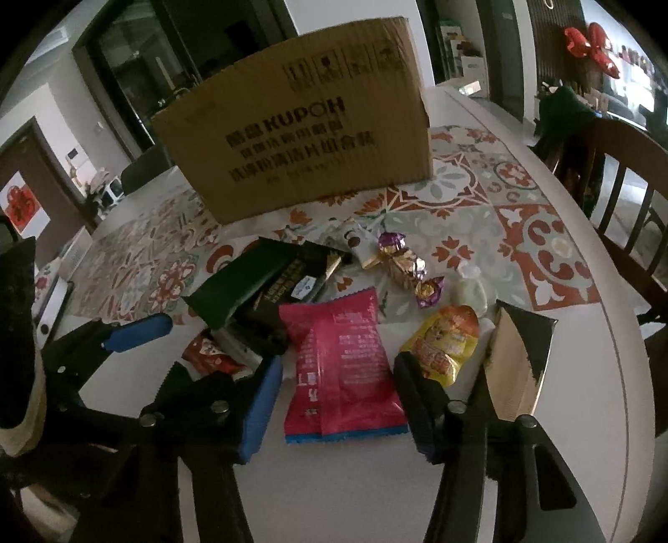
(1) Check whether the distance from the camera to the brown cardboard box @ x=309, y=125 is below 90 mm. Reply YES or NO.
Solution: NO
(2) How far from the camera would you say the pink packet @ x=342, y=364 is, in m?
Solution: 0.115 m
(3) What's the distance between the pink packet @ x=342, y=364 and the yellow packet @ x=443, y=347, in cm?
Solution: 4.7 cm
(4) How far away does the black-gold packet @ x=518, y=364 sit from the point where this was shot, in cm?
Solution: 9.8 cm
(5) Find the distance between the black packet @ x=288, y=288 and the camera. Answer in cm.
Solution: 16.0 cm
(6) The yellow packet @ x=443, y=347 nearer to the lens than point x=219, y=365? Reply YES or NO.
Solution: YES
